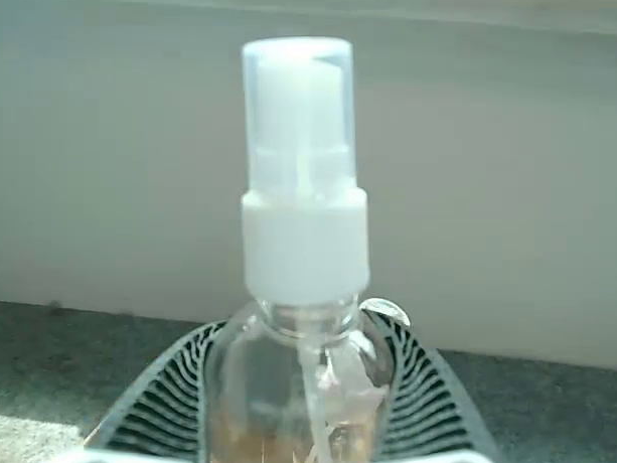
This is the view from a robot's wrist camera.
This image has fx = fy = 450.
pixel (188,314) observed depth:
37.3 cm
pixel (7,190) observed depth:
35.3 cm
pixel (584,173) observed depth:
28.9 cm
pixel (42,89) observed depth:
31.9 cm
